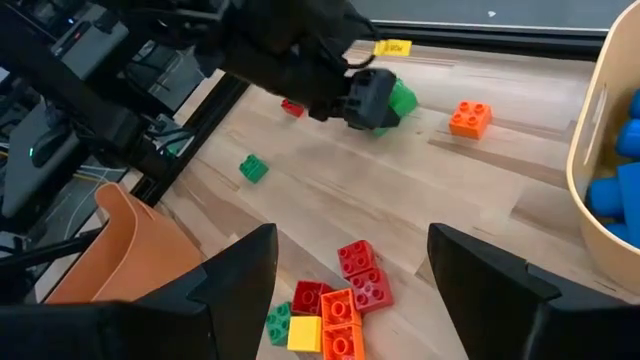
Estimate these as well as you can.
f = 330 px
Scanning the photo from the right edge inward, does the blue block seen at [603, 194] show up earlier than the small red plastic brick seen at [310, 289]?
yes
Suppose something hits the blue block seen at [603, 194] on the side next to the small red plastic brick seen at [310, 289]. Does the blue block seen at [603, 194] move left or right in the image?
right
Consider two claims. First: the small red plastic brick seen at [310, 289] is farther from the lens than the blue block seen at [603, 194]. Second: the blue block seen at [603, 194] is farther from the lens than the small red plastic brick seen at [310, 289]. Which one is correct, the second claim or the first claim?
the first claim
